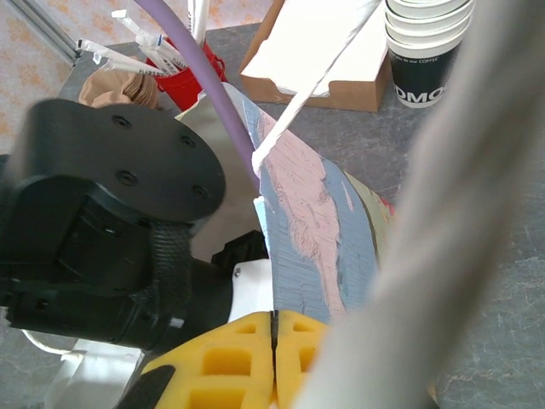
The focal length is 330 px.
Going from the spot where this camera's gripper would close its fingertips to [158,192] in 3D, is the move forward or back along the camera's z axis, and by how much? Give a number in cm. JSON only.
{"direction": "forward", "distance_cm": 2.0}

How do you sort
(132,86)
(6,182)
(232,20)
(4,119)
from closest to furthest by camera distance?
(6,182) < (132,86) < (232,20) < (4,119)

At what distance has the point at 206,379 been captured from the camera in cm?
6.0

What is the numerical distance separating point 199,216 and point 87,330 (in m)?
0.089

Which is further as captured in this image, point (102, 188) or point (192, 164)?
point (192, 164)

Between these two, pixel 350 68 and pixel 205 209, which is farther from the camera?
pixel 350 68

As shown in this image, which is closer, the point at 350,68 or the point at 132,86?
the point at 350,68

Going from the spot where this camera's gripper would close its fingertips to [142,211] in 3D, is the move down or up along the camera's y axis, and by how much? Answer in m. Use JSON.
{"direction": "up", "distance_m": 0.032}

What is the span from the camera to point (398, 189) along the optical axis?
40.1 centimetres

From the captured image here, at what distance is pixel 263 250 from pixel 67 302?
0.335 feet

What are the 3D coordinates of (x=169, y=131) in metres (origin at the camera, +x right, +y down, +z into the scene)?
(-0.044, -0.029, 0.135)

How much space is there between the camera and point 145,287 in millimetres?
136

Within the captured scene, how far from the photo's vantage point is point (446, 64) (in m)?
0.373

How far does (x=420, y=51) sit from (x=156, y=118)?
32.0cm

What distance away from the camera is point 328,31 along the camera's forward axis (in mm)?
496

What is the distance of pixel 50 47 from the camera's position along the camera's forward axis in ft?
2.641

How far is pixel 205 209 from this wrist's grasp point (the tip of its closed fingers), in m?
0.052

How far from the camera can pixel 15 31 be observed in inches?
28.94

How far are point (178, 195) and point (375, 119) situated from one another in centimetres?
39.2

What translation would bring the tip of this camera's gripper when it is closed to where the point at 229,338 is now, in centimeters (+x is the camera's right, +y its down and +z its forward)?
(-1.1, -0.5, -1.9)

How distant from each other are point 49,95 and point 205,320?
0.882 metres

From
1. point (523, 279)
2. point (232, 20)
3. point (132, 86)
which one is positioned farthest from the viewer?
point (232, 20)

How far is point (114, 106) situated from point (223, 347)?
9.8 centimetres

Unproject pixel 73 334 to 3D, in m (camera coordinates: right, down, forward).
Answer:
(-0.094, 0.062, 0.154)

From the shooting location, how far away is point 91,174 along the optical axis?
0.100 metres

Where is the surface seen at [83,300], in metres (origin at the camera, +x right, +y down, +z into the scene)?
(-0.085, 0.044, 0.146)

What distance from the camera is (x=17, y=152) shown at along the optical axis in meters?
0.101
